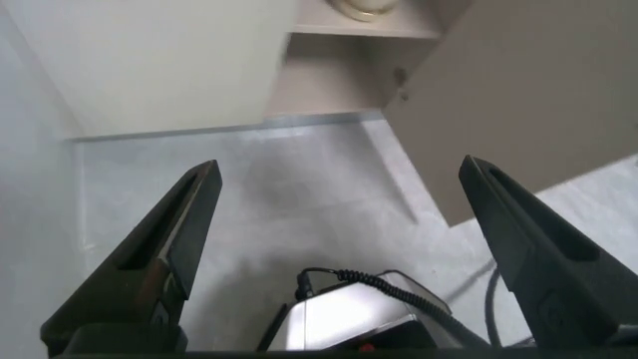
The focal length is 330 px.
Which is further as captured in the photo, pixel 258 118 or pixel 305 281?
pixel 258 118

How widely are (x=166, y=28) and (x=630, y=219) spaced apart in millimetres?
1785

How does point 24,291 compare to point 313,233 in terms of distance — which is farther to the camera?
point 313,233

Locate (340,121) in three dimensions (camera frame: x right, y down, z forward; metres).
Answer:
(0.070, -0.195, 1.024)

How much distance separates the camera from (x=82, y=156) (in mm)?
740

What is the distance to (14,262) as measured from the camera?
440mm

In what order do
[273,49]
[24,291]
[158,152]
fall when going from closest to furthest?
1. [24,291]
2. [273,49]
3. [158,152]

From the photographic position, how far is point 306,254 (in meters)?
0.86

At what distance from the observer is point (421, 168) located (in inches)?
35.93

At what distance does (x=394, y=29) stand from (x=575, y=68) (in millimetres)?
342

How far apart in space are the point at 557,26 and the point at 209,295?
34.13 inches

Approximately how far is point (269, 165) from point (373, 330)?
19.98 inches

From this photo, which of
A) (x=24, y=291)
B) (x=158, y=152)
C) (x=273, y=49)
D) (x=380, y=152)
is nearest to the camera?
(x=24, y=291)

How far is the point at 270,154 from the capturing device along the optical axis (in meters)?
0.92

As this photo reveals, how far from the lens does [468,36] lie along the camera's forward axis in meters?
0.68

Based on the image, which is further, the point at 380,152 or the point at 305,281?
the point at 380,152

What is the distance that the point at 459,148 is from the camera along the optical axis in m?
0.79

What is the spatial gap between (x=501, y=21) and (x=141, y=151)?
2.781ft

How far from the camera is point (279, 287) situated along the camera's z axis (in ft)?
2.65

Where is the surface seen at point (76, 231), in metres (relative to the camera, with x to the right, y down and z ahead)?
(-0.510, 0.103, 0.677)

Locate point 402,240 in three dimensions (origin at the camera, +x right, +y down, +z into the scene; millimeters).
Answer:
(252, 172, 971)

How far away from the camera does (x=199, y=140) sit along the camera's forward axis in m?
0.86

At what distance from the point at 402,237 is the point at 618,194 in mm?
1095
